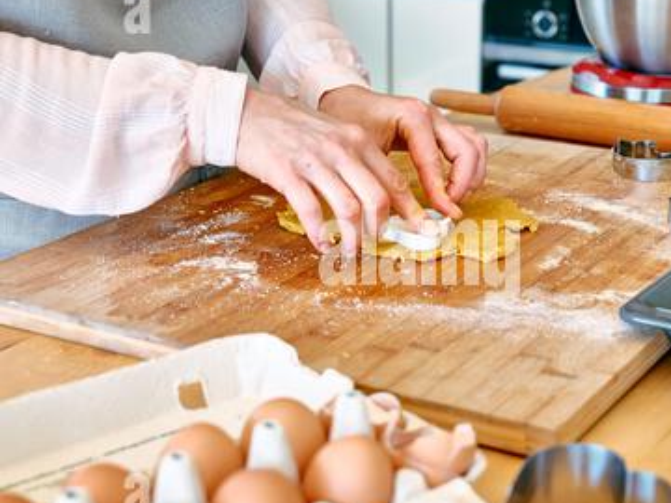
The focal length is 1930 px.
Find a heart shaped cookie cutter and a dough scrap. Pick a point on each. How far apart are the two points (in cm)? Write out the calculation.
Heart shaped cookie cutter: at (588, 498), depth ≈ 94.4 cm
Dough scrap: at (465, 241), depth ≈ 134.1 cm
Gap across the image ≈ 14.2 cm
Depth gap = 134.1 − 94.4 = 39.7 cm
Total distance = √(gap across the image² + depth gap²) = √(14.2² + 39.7²) = 42.2 cm
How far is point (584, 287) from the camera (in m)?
1.268
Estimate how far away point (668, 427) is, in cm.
109.7
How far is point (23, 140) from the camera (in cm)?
130.1
